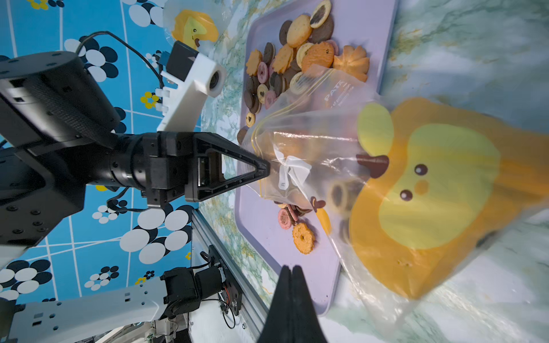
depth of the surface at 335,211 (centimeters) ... 15.9
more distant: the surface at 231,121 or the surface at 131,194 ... surface at 131,194
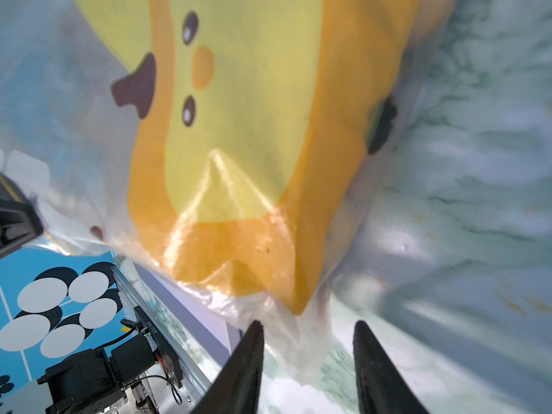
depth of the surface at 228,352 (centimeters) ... 21.7
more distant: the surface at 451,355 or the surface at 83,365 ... surface at 83,365
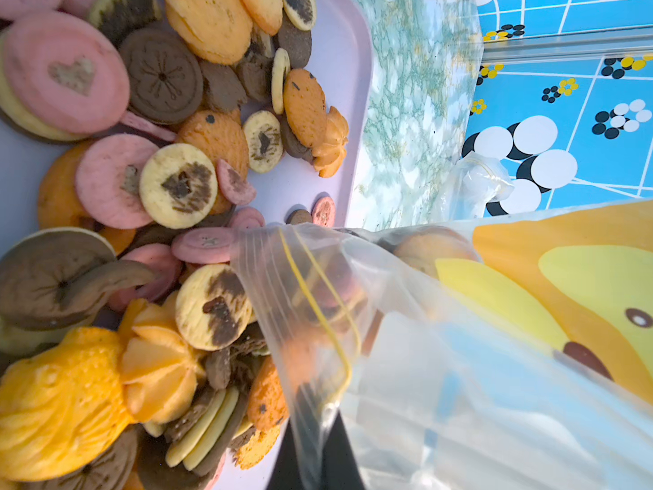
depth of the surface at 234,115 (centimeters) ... 14.4
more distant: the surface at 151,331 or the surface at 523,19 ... surface at 523,19
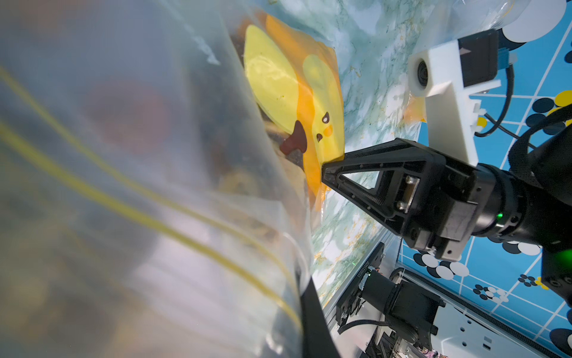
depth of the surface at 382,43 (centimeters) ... 25.1
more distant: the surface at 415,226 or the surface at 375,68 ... surface at 375,68
